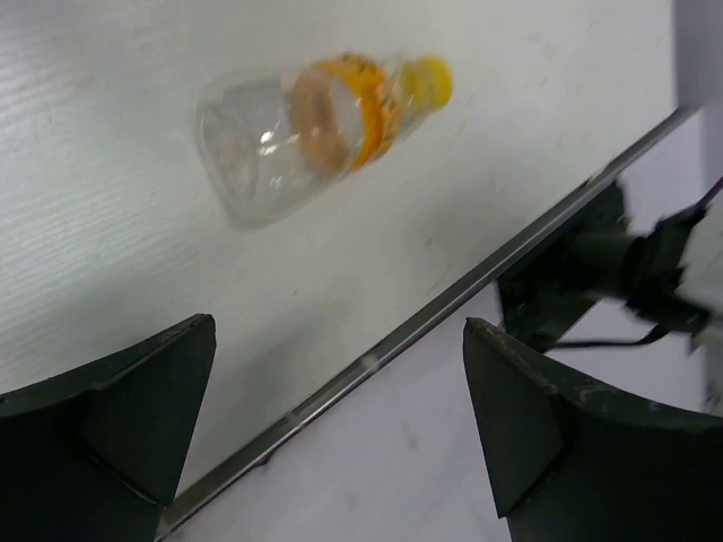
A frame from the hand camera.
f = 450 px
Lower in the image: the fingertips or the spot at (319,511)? The spot at (319,511)
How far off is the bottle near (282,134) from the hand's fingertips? About 5.5 in
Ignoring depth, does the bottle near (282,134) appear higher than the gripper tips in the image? Yes
